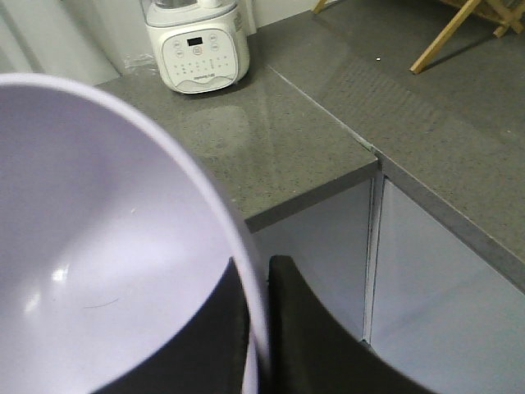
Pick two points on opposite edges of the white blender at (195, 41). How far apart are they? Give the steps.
Actual size ≈ 19.4 cm
Opposite edges: (153, 50), (244, 31)
Size in the image = √((244 − 153)² + (50 − 31)²) = 93 px
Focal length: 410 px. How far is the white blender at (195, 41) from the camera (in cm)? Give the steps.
Depth = focal length × actual size / size in the image = 410 × 19.4 / 93 = 85.5 cm
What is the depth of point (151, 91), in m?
0.976
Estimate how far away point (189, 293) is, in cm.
14.8
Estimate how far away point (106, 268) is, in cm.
15.8
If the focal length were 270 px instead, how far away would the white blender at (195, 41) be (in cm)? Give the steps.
Depth = focal length × actual size / size in the image = 270 × 19.4 / 93 = 56.3 cm
